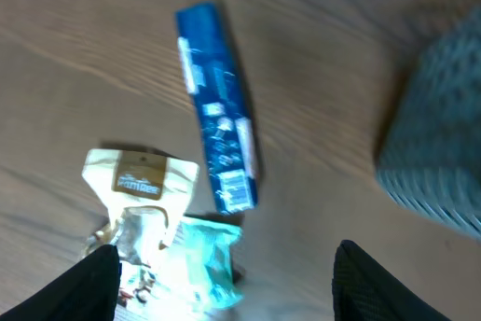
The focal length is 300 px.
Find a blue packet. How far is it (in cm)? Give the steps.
Pixel: (213, 87)
Edges: (194, 6), (245, 209)
Span in the image = √((245 − 194)² + (209 − 6)²) = 209 px
True span ≈ 26.3 cm
Distance from the camera = focal length × true span ÷ span in the image = 300 × 26.3 ÷ 209 = 37.8 cm
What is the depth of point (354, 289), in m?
0.064
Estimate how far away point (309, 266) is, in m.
0.427
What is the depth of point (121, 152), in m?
0.432
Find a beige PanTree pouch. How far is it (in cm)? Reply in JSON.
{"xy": [141, 182], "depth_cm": 41.2}
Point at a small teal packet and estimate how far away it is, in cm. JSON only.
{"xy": [210, 236], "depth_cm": 40.4}
